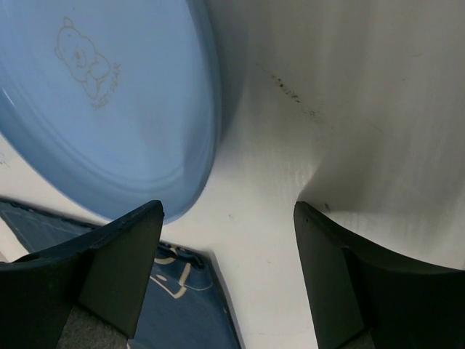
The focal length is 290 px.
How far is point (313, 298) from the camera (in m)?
0.12
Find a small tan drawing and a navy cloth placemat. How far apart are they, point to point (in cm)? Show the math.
Small tan drawing: pixel (88, 65), depth ≈ 15.8 cm
Navy cloth placemat: pixel (184, 314), depth ≈ 27.4 cm
Difference in the image plane ≈ 20.0 cm
Depth difference = 27.4 − 15.8 = 11.6 cm
Distance = √(difference in the image plane² + depth difference²) = √(20.0² + 11.6²) = 23.1 cm
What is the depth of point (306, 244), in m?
0.13
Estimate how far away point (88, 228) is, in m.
0.28
